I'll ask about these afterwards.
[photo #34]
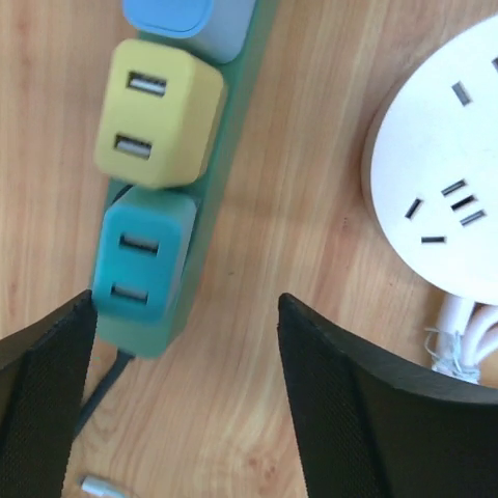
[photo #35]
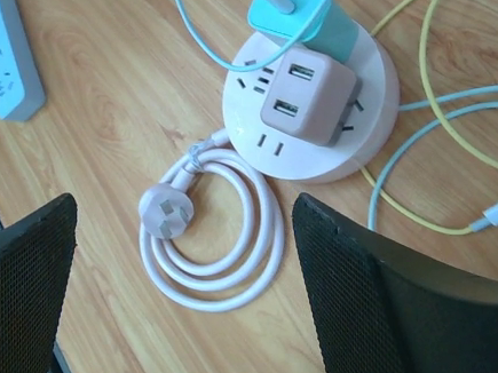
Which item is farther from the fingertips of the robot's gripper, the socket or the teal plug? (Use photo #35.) The socket
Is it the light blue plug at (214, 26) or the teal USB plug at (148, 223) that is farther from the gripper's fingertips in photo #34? The light blue plug
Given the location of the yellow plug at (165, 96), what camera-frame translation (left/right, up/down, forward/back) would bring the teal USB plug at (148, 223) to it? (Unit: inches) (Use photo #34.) Right: 0.2 in, up: 1.4 in and back: 0.4 in
